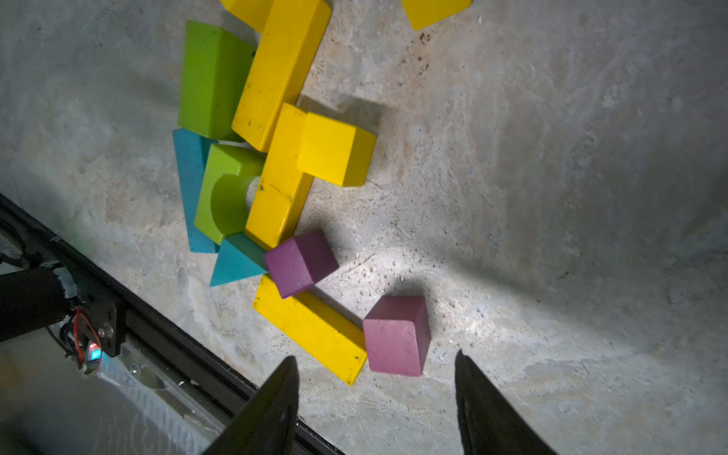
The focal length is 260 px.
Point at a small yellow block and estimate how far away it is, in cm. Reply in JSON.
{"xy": [337, 146], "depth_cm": 13.4}
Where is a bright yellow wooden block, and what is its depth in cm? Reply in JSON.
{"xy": [307, 319], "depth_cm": 17.4}
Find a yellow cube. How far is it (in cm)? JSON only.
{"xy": [421, 18], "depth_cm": 13.5}
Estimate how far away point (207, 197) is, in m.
0.171
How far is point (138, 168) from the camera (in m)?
0.238
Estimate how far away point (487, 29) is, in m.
0.130
